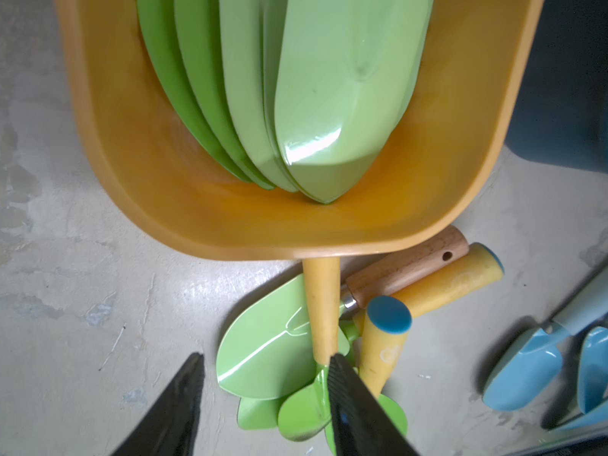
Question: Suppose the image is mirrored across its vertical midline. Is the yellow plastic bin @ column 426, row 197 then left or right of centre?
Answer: Left

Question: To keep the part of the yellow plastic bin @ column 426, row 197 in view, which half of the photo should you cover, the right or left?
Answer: Left

